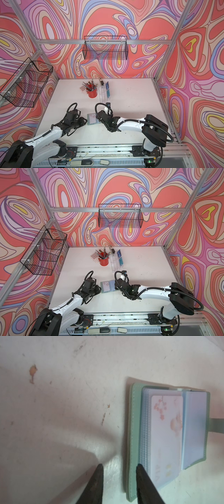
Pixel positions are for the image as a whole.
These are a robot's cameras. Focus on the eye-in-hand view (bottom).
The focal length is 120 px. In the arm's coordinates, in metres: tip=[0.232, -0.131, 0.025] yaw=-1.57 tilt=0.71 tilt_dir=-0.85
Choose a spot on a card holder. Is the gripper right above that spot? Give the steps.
Card holder: pixel (133, 429)
Spot straight below the gripper: (110, 465)
Offset right in the image ≈ 0.019 m
Offset up in the image ≈ 0.030 m
Image right, in the arm's axes = (cos(yaw), sin(yaw)) = (cos(-1.57), sin(-1.57)) = (0.001, -1.000)
Image up, in the arm's axes = (-sin(yaw), cos(yaw)) = (1.000, 0.001)
Move = offset right * image right + offset up * image up = 0.019 * (0.001, -1.000) + 0.030 * (1.000, 0.001) = (0.030, -0.019) m
New position = tip + move = (0.232, -0.131) + (0.030, -0.019) = (0.262, -0.150) m
Distance to move = sqrt(0.030^2 + (-0.019)^2) = 0.036 m
Lined up (within 0.02 m)? 0.036 >= 0.02, so no
